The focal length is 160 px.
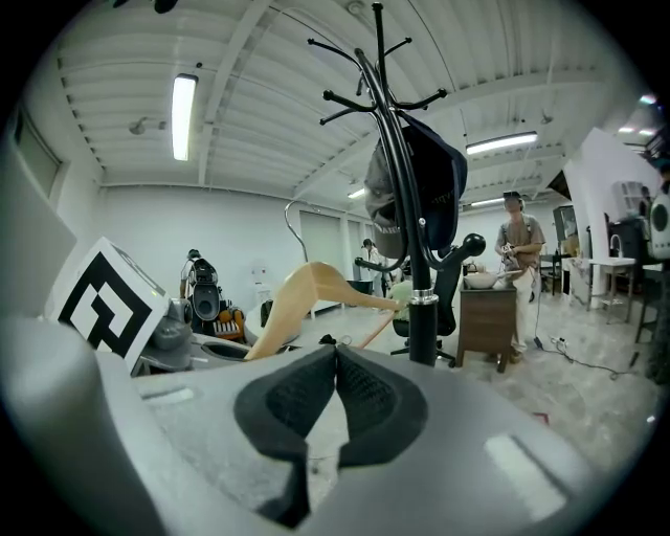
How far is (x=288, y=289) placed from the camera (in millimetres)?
158

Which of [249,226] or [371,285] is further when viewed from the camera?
[371,285]

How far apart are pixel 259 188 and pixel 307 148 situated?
4.521 feet

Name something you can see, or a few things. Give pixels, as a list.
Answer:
- hanger (309,300)

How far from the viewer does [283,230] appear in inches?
133.50

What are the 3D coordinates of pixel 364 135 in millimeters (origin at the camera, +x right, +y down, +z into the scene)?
(437, -2029, 1980)

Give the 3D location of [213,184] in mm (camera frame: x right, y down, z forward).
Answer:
(-2242, -1528, 2258)

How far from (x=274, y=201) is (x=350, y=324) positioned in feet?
10.082

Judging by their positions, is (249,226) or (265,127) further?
(249,226)

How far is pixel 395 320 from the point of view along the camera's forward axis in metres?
1.557

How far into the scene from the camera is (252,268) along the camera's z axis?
290.6 cm

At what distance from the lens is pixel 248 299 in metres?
2.794

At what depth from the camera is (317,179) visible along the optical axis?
2773mm

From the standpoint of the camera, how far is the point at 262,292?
282.3cm

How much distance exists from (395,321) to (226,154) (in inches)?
130.95

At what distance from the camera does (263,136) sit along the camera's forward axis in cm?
175.2

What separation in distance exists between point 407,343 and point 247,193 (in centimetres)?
391.9

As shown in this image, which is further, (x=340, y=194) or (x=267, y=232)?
(x=340, y=194)
